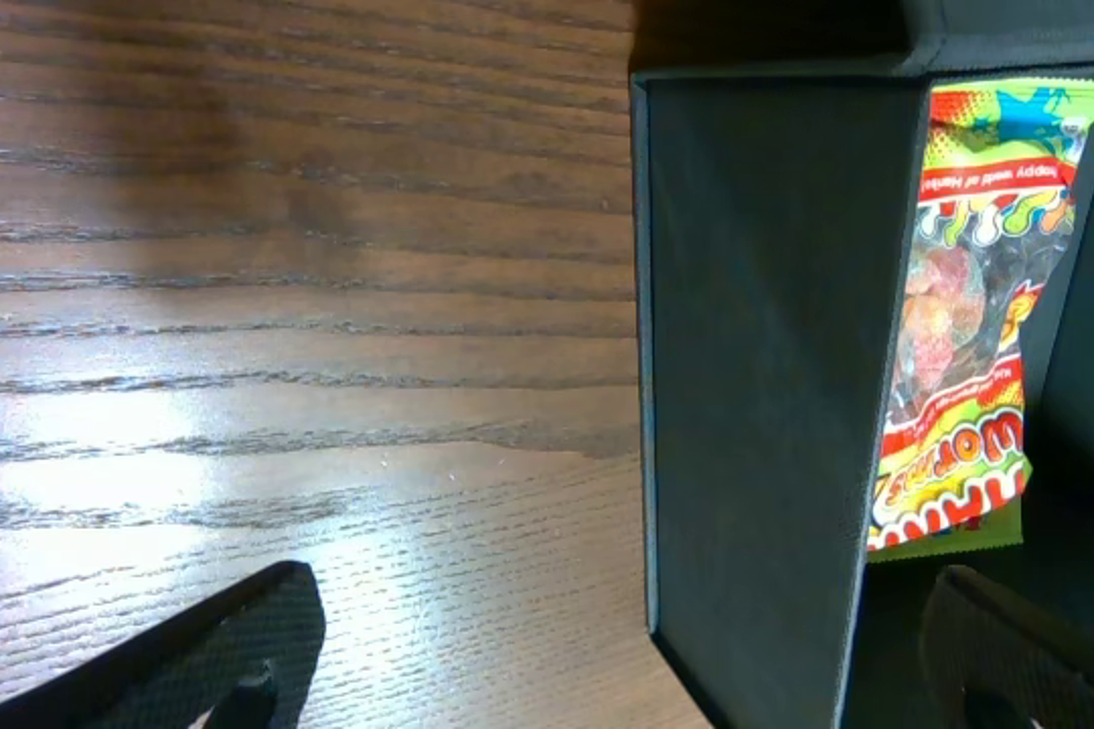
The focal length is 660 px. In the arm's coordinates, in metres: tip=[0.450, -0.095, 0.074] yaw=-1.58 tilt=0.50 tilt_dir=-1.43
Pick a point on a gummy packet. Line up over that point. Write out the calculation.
Gummy packet: pixel (1009, 122)
Where the gripper would land: (455, 390)
Offset right in the picture ~ 0.159 m
Offset up in the picture ~ 0.062 m
Picture right, in the arm's axes = (cos(yaw), sin(yaw)) = (cos(-1.58), sin(-1.58)) = (-0.009, -1.000)
Picture up, in the arm's axes = (-sin(yaw), cos(yaw)) = (1.000, -0.009)
Move = offset right * picture right + offset up * picture up = 0.159 * (-0.009, -1.000) + 0.062 * (1.000, -0.009) = (0.061, -0.160) m
Goal = tip + move = (0.450, -0.095) + (0.061, -0.160) = (0.511, -0.255) m
Distance to move = sqrt(0.061**2 + (-0.160)**2) = 0.171 m
Lined up before the move (within 0.02 m)? 0.171 >= 0.02, so no
